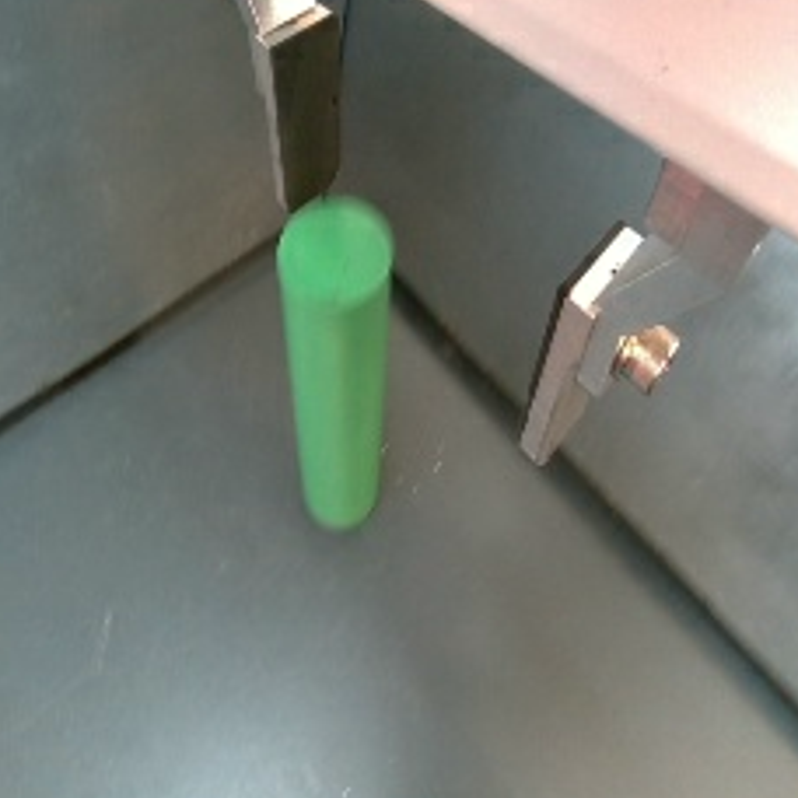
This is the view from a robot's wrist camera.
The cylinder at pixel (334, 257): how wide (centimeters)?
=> About 3.0 centimeters.
